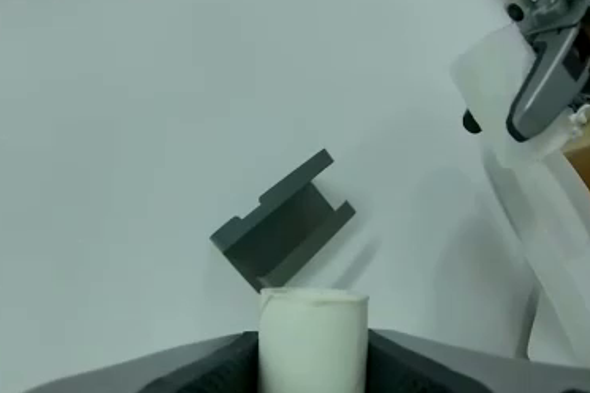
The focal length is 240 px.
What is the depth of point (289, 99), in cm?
38.6
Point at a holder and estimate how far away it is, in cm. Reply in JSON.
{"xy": [283, 221], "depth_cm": 34.8}
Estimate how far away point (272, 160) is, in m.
0.36
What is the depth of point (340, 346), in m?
0.10
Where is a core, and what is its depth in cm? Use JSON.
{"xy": [310, 354], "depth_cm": 9.3}
